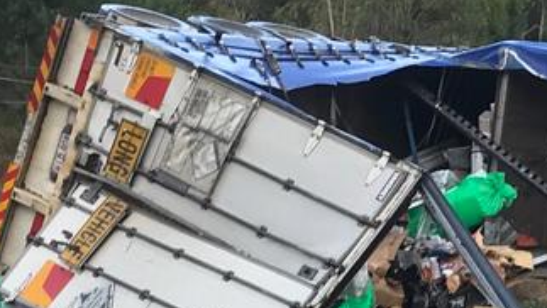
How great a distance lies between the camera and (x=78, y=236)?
8836 millimetres

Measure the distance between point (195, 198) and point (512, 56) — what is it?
526cm

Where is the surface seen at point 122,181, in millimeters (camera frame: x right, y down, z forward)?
(-1041, 195, 9410)

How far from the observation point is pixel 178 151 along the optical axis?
9347mm

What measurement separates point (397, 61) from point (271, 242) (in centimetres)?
516

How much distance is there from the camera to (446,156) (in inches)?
542

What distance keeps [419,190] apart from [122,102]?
273 centimetres

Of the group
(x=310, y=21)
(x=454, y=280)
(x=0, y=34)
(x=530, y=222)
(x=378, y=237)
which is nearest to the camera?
(x=378, y=237)

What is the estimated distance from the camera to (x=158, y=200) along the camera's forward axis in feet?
30.2

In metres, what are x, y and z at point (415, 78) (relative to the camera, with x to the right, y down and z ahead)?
(1.51, -0.80, 14.21)

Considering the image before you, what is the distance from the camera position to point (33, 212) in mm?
10593

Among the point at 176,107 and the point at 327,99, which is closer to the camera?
the point at 176,107

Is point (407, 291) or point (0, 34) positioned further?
point (0, 34)

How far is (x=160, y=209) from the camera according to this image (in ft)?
29.6

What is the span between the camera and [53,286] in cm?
867

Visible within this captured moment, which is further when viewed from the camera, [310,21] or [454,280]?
[310,21]

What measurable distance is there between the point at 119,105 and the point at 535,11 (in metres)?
37.0

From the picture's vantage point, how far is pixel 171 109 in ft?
31.5

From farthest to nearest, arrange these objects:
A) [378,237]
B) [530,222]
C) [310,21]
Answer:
[310,21] → [530,222] → [378,237]

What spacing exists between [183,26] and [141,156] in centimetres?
295

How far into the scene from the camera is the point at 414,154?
14.1 meters

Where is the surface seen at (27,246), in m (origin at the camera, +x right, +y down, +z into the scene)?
(-1.63, 0.62, 9.09)

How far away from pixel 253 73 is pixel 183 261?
359 cm
